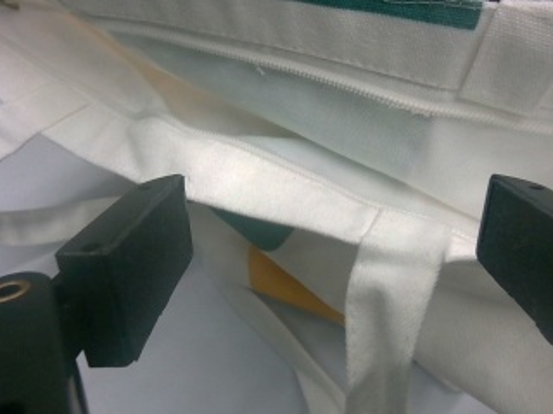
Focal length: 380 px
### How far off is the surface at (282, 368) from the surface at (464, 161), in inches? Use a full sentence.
A straight line from the surface at (464, 161) to the surface at (282, 368) would be 6.3 in long.

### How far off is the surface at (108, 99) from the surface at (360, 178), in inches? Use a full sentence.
A straight line from the surface at (360, 178) to the surface at (108, 99) would be 4.9 in long.

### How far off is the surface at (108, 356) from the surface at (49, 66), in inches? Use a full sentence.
A straight line from the surface at (49, 66) to the surface at (108, 356) would be 6.8 in long.

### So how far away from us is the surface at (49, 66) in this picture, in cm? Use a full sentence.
The range from the camera to the surface at (49, 66) is 19.3 cm.

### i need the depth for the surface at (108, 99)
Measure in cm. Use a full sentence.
Relative to the camera, the surface at (108, 99) sits at a depth of 18.0 cm.

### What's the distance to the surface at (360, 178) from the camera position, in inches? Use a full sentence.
The surface at (360, 178) has a depth from the camera of 5.2 in.

